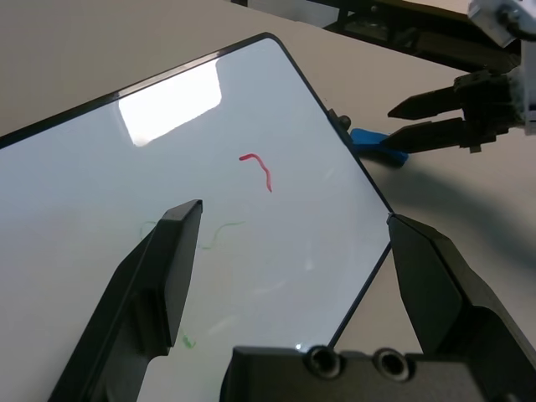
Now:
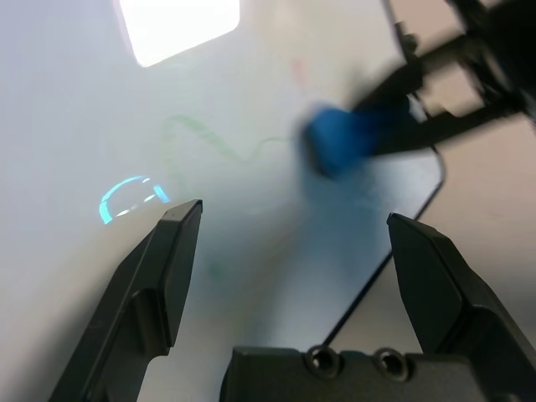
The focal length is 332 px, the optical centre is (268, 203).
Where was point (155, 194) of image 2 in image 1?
hidden
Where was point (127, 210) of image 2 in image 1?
hidden
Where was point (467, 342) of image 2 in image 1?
on the gripper
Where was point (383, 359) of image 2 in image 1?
on the gripper
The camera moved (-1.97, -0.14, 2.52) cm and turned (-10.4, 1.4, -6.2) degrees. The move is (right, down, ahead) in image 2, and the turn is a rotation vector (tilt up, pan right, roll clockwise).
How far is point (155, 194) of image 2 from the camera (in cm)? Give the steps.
In image 1: hidden, so can't triangulate
Depth ≈ 14.8 cm
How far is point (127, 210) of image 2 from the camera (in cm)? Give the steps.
In image 1: hidden, so can't triangulate
Depth ≈ 14.0 cm
